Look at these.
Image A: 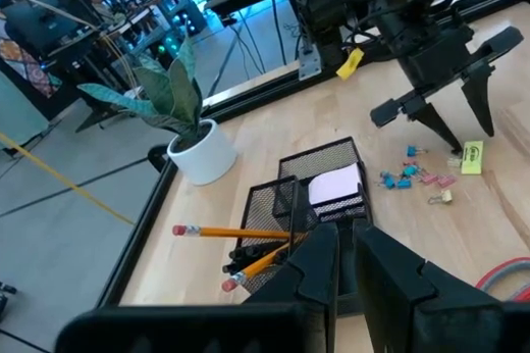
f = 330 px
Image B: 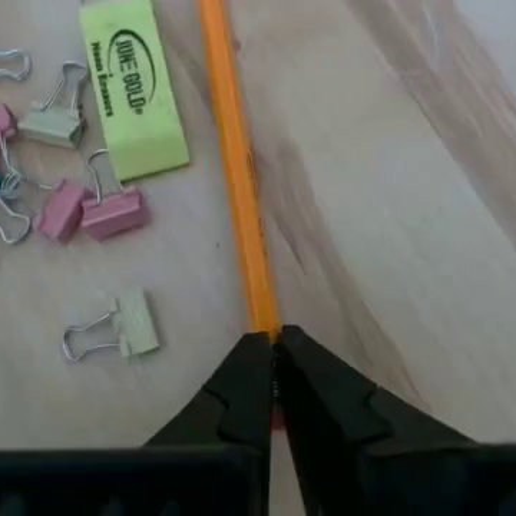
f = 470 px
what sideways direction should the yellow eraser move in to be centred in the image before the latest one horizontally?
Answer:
left
